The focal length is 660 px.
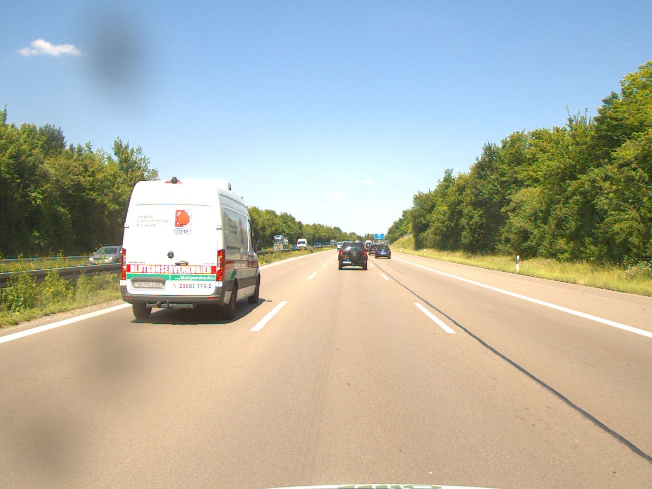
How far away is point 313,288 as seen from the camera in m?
22.7

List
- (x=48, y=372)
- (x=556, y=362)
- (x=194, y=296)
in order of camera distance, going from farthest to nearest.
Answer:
(x=194, y=296) → (x=556, y=362) → (x=48, y=372)

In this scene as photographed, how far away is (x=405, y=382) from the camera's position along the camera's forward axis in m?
7.39

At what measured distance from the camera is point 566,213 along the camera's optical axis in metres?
41.1

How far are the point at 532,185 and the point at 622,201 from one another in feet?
80.5

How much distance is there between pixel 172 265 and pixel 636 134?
29047 mm

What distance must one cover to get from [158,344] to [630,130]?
31435 mm

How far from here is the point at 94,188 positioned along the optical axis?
73856mm

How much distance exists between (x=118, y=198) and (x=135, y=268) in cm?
7263

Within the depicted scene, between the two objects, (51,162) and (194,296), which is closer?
(194,296)

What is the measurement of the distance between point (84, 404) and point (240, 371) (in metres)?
2.04

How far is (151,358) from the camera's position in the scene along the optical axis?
8.87m

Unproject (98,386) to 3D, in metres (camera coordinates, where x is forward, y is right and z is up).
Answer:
(7.06, -2.40, -1.43)

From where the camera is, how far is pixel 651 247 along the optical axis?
2819 centimetres

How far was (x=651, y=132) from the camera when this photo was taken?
28069mm

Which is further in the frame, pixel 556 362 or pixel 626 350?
pixel 626 350

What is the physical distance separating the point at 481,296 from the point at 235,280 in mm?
9363

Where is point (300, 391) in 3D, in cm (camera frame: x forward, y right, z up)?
(693, -26, -147)

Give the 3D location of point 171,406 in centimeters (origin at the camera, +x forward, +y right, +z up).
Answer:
(619, -143, -144)

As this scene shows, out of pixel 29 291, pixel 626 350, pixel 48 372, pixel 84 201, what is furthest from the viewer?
pixel 84 201

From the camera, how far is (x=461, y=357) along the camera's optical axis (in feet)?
29.5

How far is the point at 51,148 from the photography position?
80.1 metres

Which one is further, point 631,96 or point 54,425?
point 631,96
